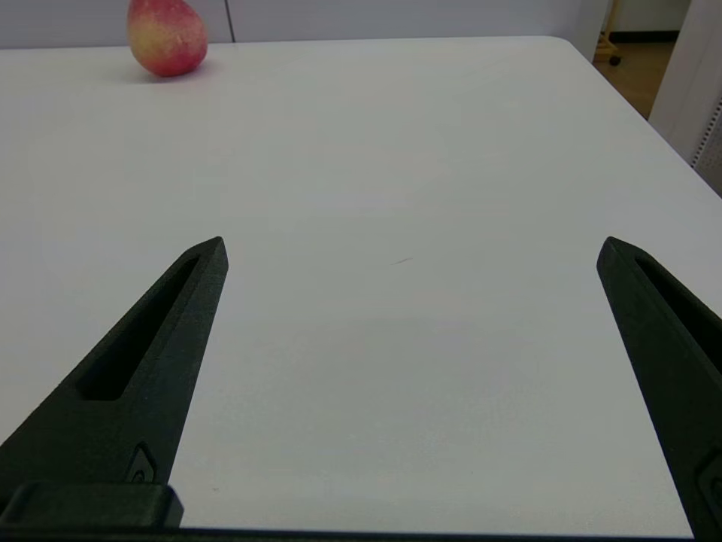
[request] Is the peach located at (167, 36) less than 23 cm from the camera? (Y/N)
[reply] N
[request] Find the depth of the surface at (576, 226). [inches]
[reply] Its depth is about 13.2 in.
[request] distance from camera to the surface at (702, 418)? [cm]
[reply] Somewhere near 8.9 cm.
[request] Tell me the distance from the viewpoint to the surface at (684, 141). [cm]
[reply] I'd estimate 132.9 cm.
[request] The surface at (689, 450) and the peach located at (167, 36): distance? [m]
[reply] About 0.559 m apart.
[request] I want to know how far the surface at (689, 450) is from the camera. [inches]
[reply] It's roughly 3.7 in from the lens.
